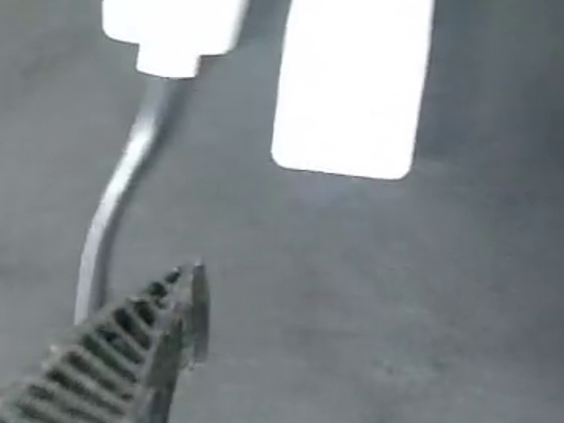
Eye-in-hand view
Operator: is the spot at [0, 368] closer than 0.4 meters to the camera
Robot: Yes.
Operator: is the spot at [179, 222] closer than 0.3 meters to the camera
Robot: Yes.
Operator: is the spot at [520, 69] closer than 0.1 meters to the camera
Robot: No.
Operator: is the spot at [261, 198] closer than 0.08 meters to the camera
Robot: No.
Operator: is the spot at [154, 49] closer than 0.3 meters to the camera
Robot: Yes.
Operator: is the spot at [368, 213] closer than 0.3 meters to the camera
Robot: Yes.
